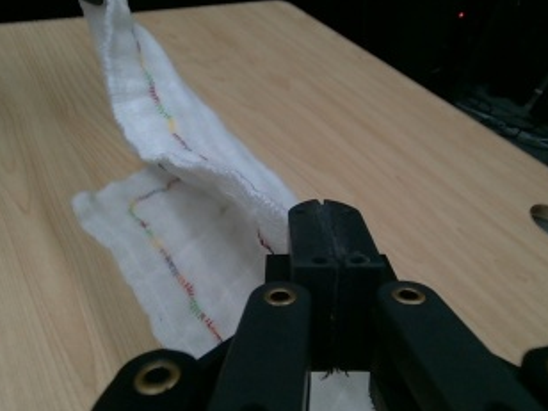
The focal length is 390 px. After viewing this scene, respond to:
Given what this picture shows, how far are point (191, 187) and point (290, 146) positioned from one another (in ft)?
0.368

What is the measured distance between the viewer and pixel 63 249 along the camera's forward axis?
265mm

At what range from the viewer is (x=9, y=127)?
344 mm

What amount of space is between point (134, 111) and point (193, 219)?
0.113 m

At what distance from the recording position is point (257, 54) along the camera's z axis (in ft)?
1.674

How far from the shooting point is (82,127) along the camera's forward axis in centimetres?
35.8

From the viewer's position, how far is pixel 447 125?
1.497ft

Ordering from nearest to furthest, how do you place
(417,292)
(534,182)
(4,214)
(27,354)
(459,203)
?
(417,292)
(27,354)
(4,214)
(459,203)
(534,182)

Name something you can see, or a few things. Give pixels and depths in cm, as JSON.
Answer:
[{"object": "cloth", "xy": [180, 212], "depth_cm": 30.1}]

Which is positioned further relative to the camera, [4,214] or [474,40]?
[474,40]

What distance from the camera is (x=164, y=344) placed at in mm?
230

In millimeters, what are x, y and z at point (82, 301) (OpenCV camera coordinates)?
(-117, 59, 241)

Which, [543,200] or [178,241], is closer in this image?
[178,241]

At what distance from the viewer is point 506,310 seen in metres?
0.279

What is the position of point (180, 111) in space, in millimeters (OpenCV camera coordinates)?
(-49, -50, 205)

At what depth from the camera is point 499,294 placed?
0.288 metres

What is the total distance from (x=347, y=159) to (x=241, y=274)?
0.175 m

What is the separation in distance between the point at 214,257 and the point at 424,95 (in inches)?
14.77
